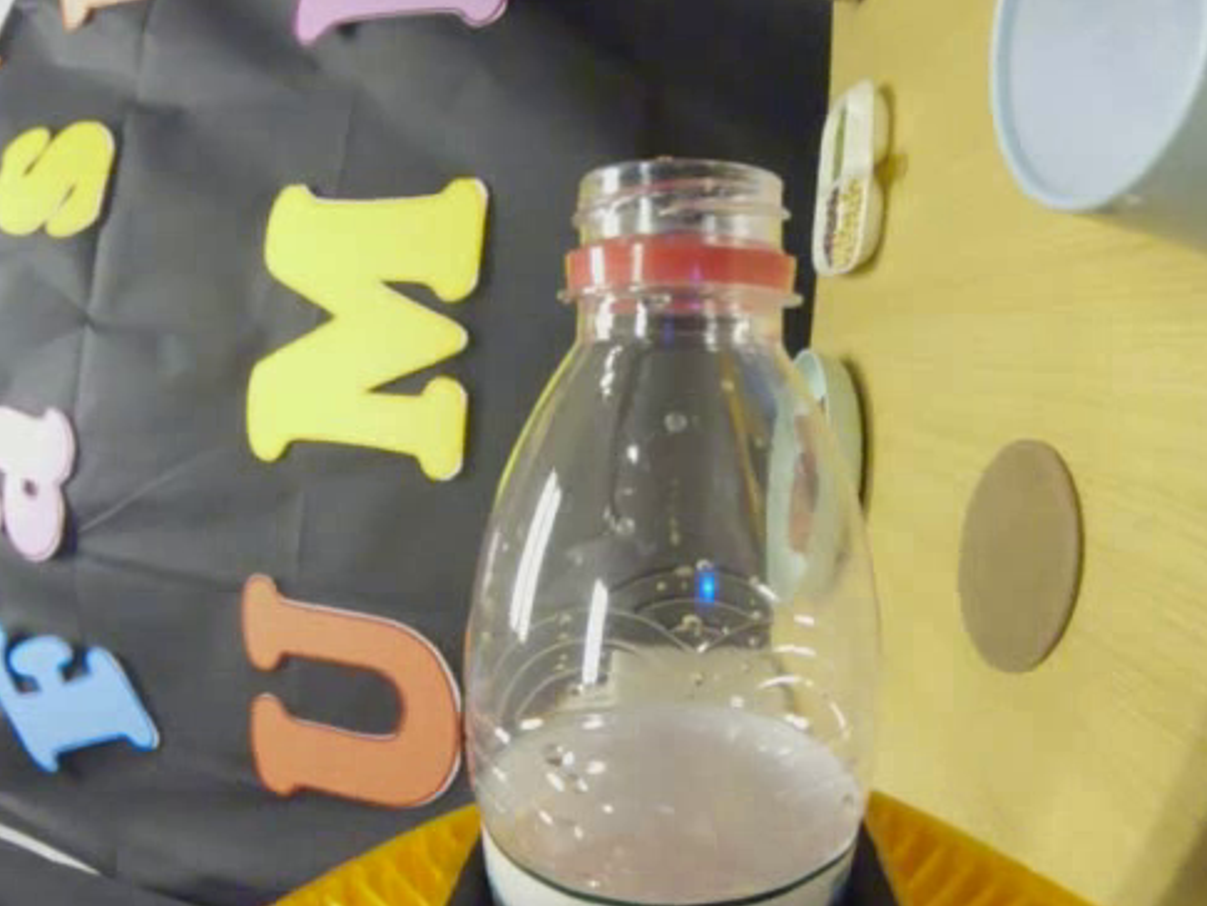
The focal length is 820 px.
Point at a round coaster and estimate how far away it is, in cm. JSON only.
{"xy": [1016, 561], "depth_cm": 37.1}
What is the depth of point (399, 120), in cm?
83.0
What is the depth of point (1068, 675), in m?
0.314
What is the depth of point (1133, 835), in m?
0.245
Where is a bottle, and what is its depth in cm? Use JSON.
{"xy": [673, 606], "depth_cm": 9.9}
